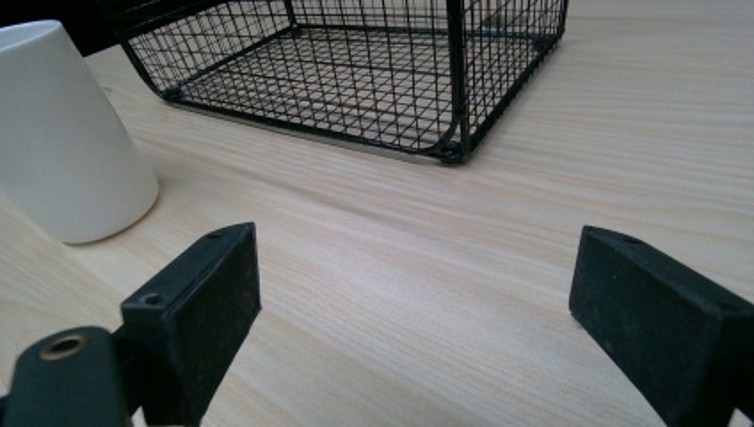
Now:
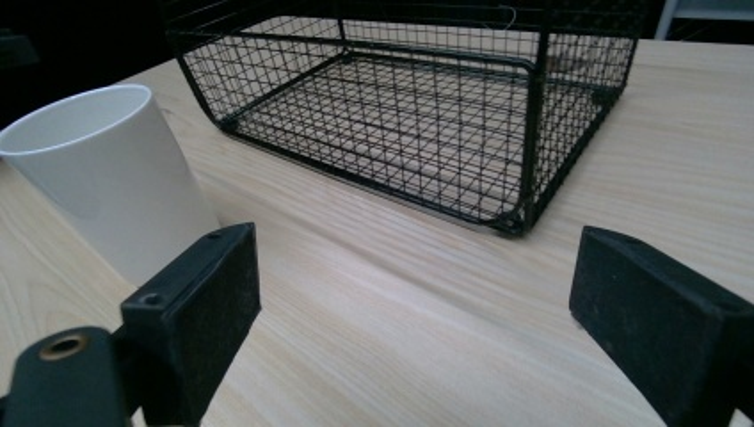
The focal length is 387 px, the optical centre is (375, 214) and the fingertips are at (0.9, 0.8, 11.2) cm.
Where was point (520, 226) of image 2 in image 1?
[459, 153]
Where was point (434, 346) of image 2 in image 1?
[376, 265]
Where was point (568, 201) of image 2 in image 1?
[508, 131]
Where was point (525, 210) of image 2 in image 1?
[462, 138]
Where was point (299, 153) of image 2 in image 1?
[243, 112]
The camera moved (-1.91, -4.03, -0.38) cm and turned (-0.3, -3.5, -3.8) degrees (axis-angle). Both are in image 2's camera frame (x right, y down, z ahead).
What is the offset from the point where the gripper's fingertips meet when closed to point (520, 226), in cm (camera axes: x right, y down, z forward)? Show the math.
Match in image 1: (459, 153)
Lens distortion: small
Without the rotation = (459, 153) rotated by (0.3, 3.5, 3.8) degrees = (488, 157)
Shift in y = 157 − 226 = -69 px
Pixels from centre = 157 − 214 = -57 px
Depth = (focal length × move down − pixels from centre × move ahead) / shift = (387 × (-4.03) − (-57) × (-0.38)) / (-69) = (-1559.61 − 21.66) / (-69) = -1581.27 / (-69) = 22.9 cm
Right of the camera = (x − centre x) × depth / focal length = (520 − 375) × 22.9 / 387 = 8.6 cm
Down from the camera = (y − centre y) × depth / focal length = (226 − 214) × 22.9 / 387 = 0.7 cm
From the fingertips = (right, down, depth) − fingertips = (8.6, 0.7, 22.9) − (0.9, 0.8, 11.2) = (7.7, -0.1, 11.7) cm
Between the fingers? no
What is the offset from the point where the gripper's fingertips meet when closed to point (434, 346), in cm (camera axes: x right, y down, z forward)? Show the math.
Match in image 1: (376, 265)
Lens distortion: small
Without the rotation = (376, 265) rotated by (0.3, 3.5, 3.8) degrees = (396, 264)
Shift in y = 264 − 346 = -82 px
Pixels from centre = 264 − 214 = 50 px
Depth = (focal length × move down − pixels from centre × move ahead) / shift = (387 × (-4.03) − 50 × (-0.38)) / (-82) = (-1559.61 − (-19)) / (-82) = -1540.61 / (-82) = 18.8 cm
Right of the camera = (x − centre x) × depth / focal length = (434 − 375) × 18.8 / 387 = 2.9 cm
Down from the camera = (y − centre y) × depth / focal length = (346 − 214) × 18.8 / 387 = 6.4 cm
From the fingertips = (right, down, depth) − fingertips = (2.9, 6.4, 18.8) − (0.9, 0.8, 11.2) = (2.0, 5.6, 7.6) cm
Between the fingers? no
